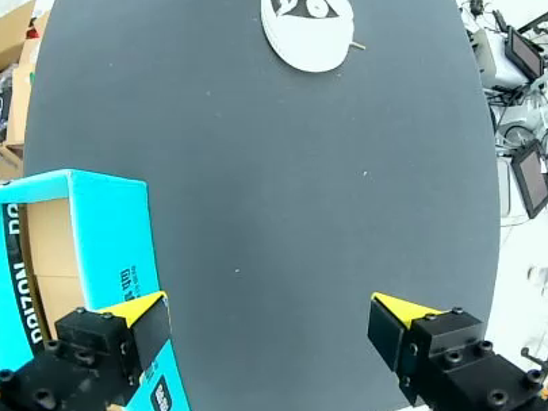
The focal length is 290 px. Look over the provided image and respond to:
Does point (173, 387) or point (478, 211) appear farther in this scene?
point (478, 211)

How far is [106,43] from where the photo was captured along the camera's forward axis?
0.971ft

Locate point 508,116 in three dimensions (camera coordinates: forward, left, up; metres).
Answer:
(0.898, -1.032, 0.379)

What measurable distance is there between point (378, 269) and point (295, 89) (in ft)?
0.764

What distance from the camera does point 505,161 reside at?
31.79 inches

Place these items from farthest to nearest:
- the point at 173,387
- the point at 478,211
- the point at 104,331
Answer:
1. the point at 478,211
2. the point at 173,387
3. the point at 104,331

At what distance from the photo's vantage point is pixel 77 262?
0.165 meters

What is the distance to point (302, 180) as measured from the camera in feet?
1.029

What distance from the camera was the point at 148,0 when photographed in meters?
0.295

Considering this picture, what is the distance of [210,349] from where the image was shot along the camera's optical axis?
1.045 ft

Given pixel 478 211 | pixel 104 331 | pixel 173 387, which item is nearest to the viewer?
pixel 104 331

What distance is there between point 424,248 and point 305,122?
0.702 feet

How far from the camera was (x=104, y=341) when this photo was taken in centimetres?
6.6

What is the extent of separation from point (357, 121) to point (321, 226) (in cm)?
13.0

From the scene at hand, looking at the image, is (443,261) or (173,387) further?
(443,261)

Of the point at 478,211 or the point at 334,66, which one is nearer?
the point at 334,66

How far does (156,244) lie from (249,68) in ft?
0.761

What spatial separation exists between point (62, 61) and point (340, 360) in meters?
0.571

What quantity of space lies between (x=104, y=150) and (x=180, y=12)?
20.5 cm

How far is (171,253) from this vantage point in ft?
1.022

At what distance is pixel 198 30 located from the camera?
0.987 feet

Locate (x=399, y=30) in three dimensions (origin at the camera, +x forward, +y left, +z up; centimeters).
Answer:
(31.1, -17.4, 23.9)

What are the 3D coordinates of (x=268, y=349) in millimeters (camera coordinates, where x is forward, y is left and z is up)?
(321, 6, -178)
